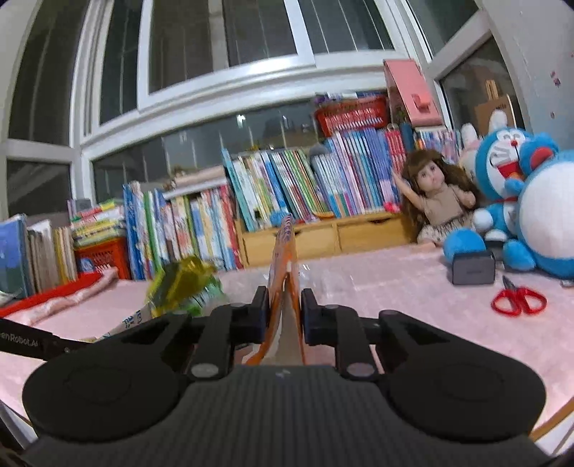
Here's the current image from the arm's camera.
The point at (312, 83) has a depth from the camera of 32.4 inches.
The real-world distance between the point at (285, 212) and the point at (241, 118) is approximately 17.8 inches.
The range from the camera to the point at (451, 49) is 21.8 inches.
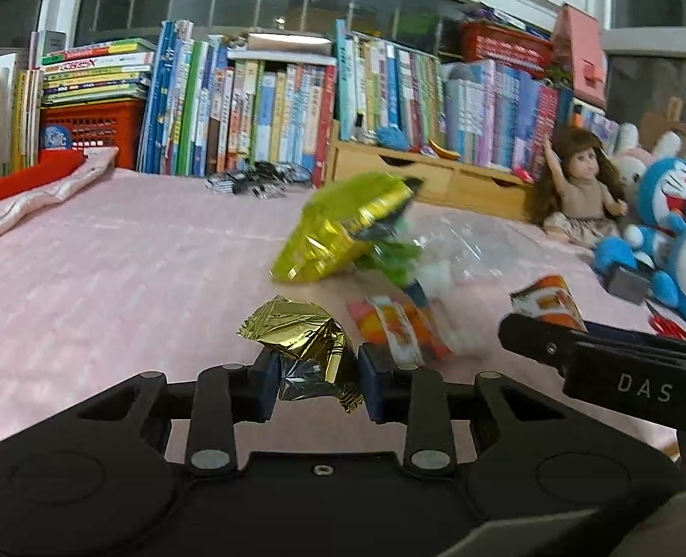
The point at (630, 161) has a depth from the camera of 22.9 inches.
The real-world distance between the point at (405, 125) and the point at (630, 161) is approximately 19.7 inches.
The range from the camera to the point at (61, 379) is 6.6 inches.
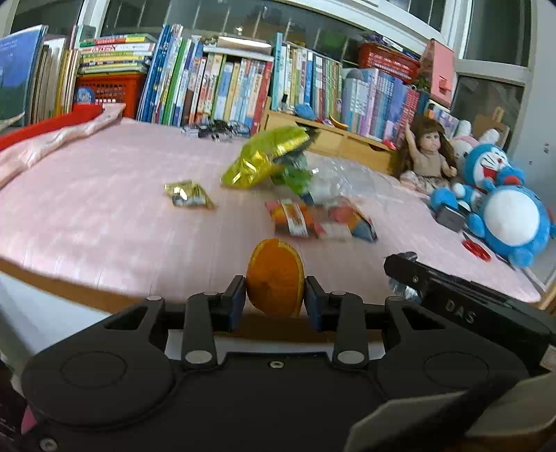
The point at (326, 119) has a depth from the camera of 30.2 inches.
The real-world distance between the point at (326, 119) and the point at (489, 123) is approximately 23.1 inches.
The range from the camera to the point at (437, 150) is 26.2 inches.
